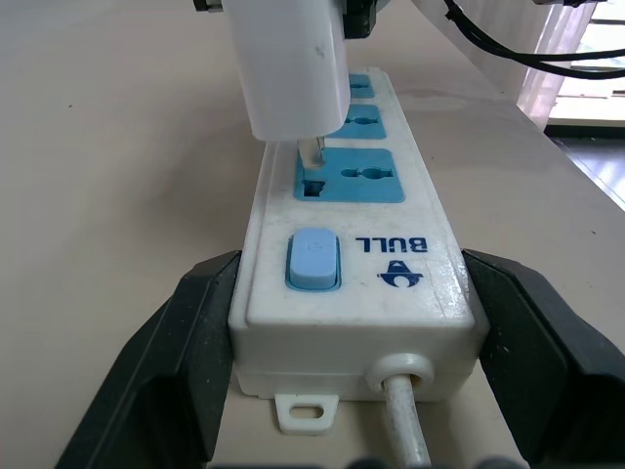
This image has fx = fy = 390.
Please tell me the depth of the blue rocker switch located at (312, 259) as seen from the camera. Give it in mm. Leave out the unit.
90
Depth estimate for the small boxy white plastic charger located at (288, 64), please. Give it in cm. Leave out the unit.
7.9
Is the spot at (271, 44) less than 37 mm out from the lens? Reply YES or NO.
NO
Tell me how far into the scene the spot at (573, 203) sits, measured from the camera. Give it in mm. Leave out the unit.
167
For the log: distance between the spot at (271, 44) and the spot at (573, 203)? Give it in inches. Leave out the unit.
6.1
